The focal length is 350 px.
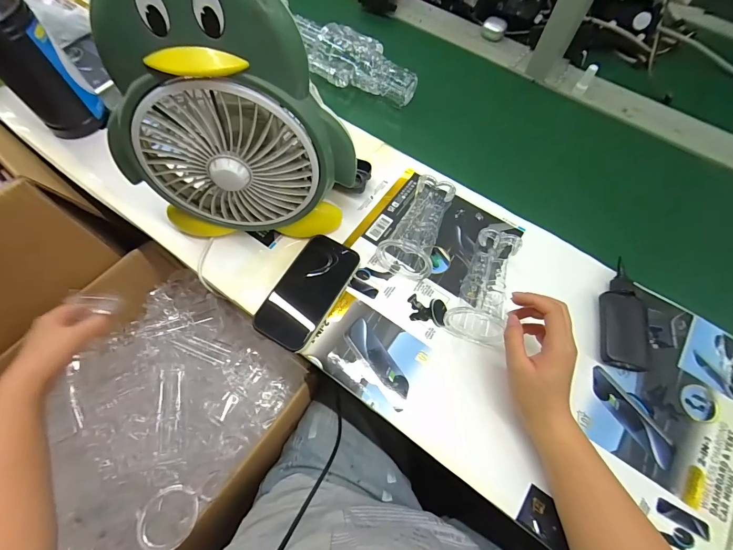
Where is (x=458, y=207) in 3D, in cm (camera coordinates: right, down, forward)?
(13.6, -9.9, 51.5)

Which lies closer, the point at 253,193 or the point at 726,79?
the point at 253,193

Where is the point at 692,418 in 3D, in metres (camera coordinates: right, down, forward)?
(0.369, 0.162, 0.394)

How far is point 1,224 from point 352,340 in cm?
49.6

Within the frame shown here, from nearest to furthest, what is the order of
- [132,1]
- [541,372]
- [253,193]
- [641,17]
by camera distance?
[132,1], [541,372], [253,193], [641,17]

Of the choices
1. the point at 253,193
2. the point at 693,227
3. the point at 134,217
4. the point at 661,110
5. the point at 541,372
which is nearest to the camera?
the point at 541,372

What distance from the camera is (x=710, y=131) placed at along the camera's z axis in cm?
59.5

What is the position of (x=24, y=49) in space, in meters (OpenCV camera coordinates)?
(-0.438, -0.289, 0.446)

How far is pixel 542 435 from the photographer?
0.339 m

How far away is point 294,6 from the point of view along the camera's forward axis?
0.721m

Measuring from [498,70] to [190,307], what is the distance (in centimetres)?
74.7

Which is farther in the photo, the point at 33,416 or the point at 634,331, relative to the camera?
the point at 634,331

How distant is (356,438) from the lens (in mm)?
515

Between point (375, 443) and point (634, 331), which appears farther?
point (375, 443)

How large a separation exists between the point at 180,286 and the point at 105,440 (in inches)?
10.20

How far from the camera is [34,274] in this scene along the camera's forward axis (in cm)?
53.8

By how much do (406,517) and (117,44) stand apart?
560 millimetres

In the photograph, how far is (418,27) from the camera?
722 millimetres

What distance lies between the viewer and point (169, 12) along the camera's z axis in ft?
0.870

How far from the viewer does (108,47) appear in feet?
0.945

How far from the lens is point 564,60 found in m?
0.673

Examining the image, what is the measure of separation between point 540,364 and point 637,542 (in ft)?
0.521

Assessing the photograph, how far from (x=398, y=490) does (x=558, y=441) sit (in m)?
0.265
